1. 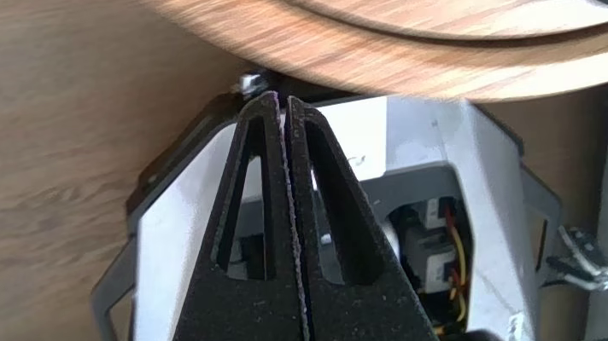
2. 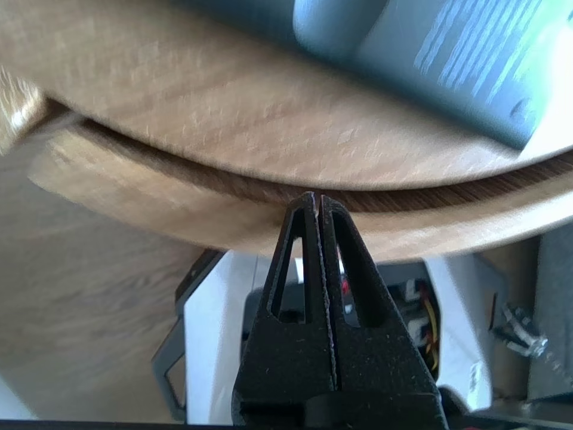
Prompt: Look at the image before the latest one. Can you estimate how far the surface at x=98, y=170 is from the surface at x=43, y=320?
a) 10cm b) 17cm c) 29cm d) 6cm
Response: c) 29cm

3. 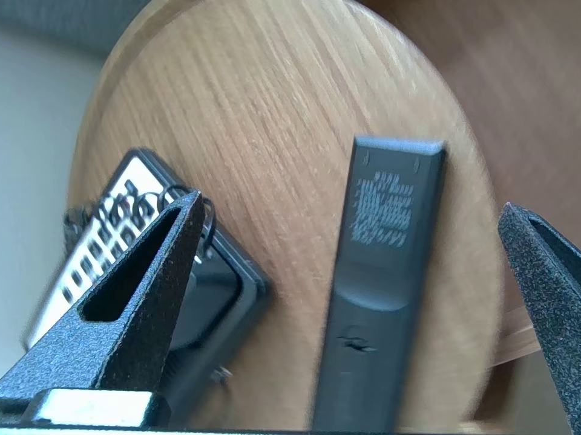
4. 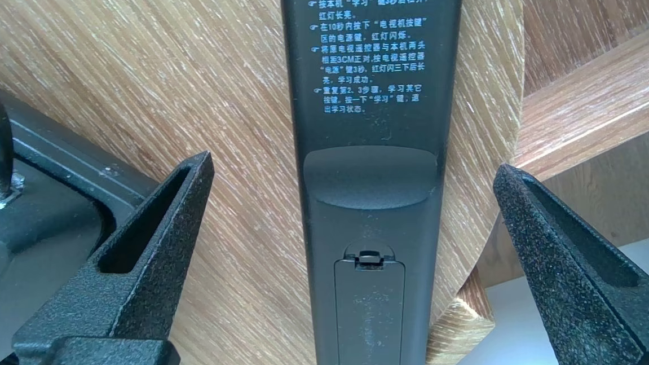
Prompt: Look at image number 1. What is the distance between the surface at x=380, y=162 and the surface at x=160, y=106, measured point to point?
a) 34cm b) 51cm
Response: a) 34cm

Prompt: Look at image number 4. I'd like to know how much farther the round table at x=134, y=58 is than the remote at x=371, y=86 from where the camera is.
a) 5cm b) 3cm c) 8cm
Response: b) 3cm

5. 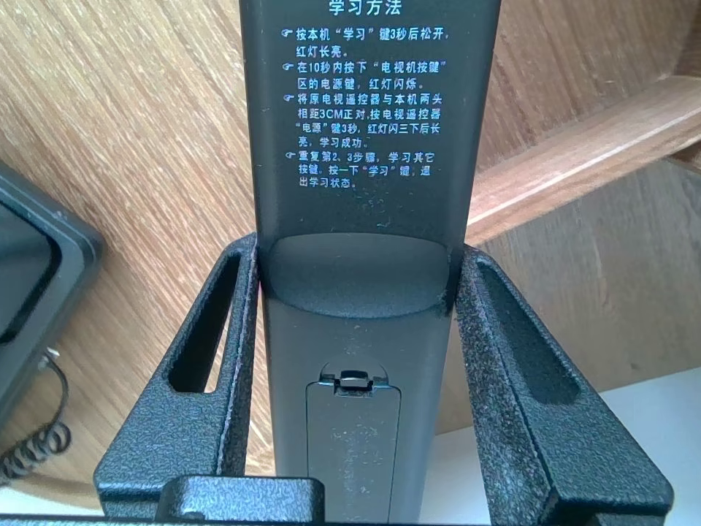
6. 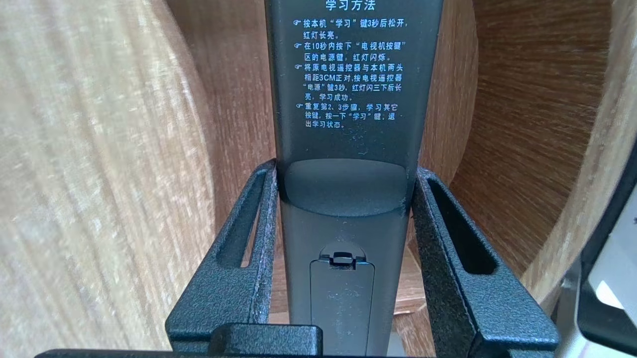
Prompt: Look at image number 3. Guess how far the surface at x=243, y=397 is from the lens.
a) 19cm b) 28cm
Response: b) 28cm

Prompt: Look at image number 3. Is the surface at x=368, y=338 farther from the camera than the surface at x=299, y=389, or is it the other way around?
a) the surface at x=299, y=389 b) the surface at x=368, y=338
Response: a) the surface at x=299, y=389

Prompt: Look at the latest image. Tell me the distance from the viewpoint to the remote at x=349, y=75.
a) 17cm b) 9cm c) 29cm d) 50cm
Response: b) 9cm

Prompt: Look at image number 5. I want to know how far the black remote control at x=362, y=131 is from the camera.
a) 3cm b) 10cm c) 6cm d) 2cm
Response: b) 10cm

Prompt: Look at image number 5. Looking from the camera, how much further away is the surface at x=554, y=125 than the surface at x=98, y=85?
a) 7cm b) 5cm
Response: a) 7cm

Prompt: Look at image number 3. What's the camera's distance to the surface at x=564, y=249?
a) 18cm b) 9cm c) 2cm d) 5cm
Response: b) 9cm

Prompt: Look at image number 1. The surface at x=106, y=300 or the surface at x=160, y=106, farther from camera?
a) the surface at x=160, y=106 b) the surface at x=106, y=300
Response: a) the surface at x=160, y=106

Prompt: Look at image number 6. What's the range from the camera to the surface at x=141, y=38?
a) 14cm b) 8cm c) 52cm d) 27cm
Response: a) 14cm

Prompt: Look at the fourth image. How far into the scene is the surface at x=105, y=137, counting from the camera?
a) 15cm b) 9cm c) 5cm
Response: a) 15cm

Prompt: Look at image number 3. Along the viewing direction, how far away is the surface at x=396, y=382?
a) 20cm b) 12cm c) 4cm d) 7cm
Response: a) 20cm

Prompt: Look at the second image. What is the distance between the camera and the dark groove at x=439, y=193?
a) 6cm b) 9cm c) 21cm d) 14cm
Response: d) 14cm

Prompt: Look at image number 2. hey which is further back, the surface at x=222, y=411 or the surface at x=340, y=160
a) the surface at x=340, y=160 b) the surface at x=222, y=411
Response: b) the surface at x=222, y=411

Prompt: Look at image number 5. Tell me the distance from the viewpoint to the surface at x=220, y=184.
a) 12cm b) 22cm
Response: b) 22cm

